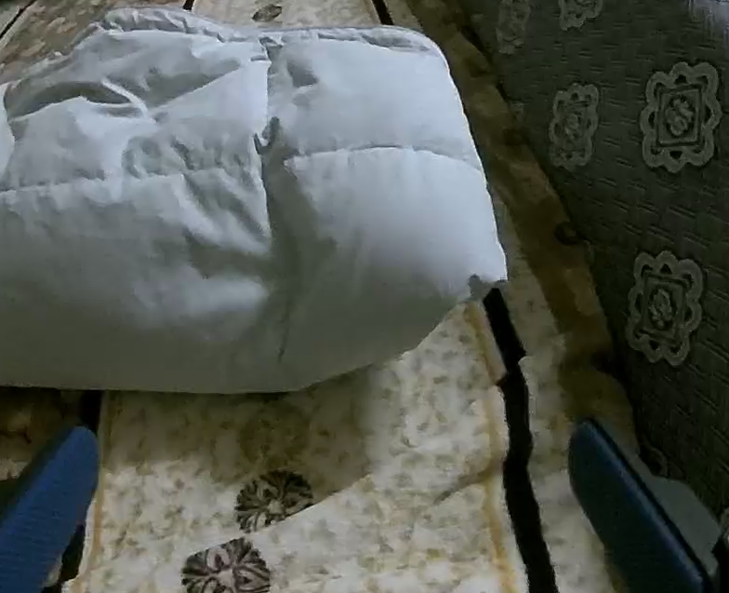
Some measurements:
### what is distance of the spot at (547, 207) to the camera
43.0 cm.

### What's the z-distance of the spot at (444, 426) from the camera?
32.8 cm.

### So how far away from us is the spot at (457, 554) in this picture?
26.6 cm.

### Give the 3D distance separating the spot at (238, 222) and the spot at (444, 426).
16.6 cm.

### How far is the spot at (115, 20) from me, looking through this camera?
36.4 cm.

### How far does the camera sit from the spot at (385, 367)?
36.0 cm.

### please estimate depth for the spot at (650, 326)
31.6 cm.

